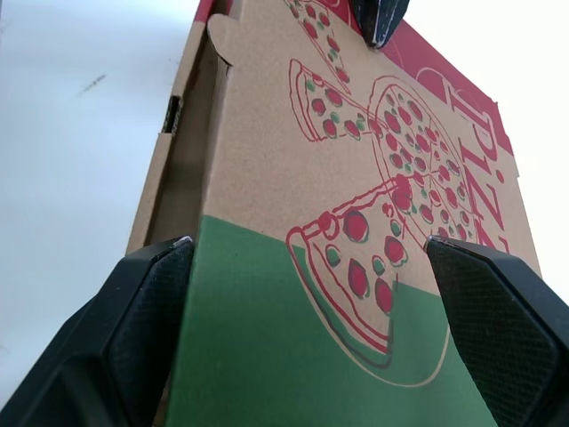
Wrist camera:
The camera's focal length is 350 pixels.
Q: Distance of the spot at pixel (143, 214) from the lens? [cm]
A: 11.1 centimetres
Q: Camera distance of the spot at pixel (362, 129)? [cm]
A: 13.7 centimetres
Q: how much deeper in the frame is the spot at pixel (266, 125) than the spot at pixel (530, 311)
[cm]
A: 4.3 centimetres
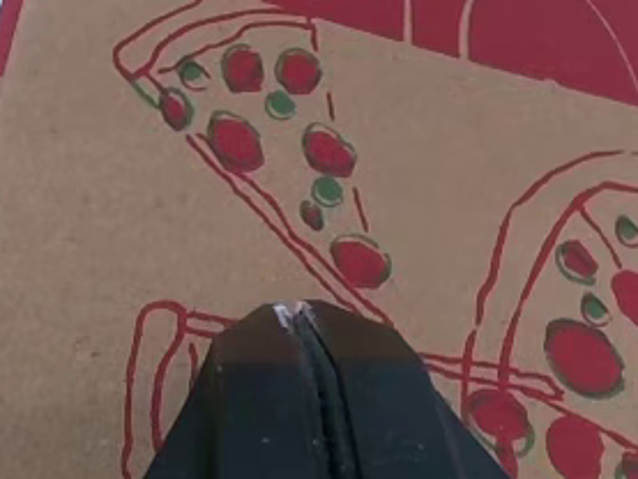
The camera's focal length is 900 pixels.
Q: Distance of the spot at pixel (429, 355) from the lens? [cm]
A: 11.1 centimetres
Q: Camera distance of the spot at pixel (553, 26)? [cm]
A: 14.7 centimetres
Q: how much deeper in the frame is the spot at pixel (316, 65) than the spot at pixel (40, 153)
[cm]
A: 2.1 centimetres
